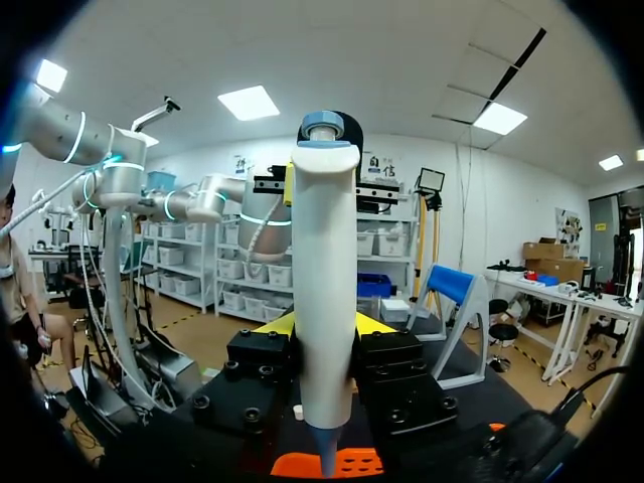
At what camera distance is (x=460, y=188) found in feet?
8.28

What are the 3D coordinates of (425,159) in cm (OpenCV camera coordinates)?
(138.3, -106.0, 261.7)

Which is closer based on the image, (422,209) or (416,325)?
(416,325)

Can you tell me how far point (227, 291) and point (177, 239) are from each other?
105.6 cm

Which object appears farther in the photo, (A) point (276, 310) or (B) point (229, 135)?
(B) point (229, 135)

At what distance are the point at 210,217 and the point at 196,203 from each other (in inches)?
3.14

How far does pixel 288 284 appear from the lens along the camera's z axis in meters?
2.29

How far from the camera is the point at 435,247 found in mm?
2150

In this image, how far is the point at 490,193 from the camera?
244.8cm

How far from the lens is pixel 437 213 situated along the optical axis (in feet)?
7.08

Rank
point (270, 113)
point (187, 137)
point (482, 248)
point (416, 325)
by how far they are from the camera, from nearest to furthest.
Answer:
point (416, 325) → point (270, 113) → point (482, 248) → point (187, 137)

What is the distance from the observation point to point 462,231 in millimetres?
2490

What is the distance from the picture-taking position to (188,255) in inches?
119.95

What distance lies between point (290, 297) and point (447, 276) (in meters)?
2.27

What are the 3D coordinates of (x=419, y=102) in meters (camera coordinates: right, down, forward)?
(1.020, -1.464, 1.842)

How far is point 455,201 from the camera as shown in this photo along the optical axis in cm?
252.8

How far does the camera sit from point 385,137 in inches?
106.49

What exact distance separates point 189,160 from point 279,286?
2.96 metres

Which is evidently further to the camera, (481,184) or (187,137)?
(187,137)

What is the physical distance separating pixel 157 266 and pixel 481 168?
5.33 meters

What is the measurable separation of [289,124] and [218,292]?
2495 mm

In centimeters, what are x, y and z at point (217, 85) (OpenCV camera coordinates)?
(-116.3, -160.9, 163.0)

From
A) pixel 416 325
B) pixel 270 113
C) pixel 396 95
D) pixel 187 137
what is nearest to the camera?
pixel 416 325
